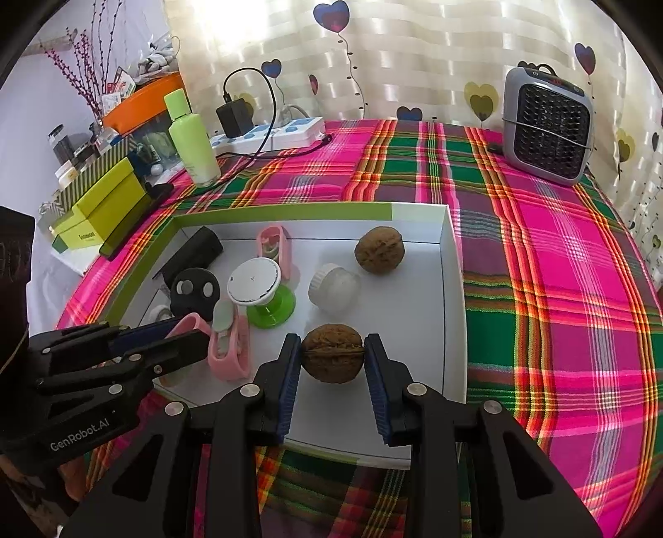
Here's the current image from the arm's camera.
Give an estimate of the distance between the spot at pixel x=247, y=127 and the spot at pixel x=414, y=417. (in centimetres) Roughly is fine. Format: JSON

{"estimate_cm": 47}

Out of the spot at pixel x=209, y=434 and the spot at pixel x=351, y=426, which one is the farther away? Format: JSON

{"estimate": "spot at pixel x=351, y=426"}

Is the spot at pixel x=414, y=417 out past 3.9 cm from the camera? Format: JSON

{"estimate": true}

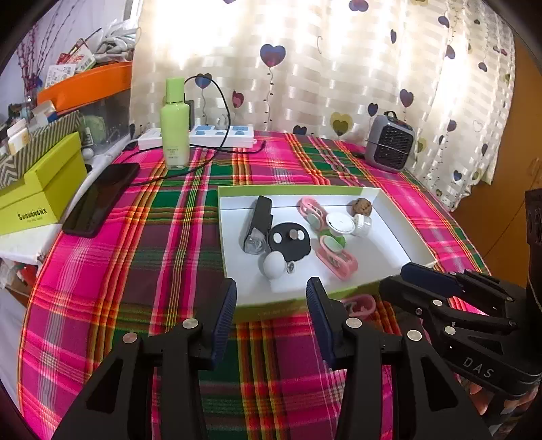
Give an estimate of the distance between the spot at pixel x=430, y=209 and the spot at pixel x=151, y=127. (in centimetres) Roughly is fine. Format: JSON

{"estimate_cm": 72}

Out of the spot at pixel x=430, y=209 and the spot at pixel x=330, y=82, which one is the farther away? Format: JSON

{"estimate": "spot at pixel x=330, y=82"}

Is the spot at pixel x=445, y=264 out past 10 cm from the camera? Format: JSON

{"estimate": true}

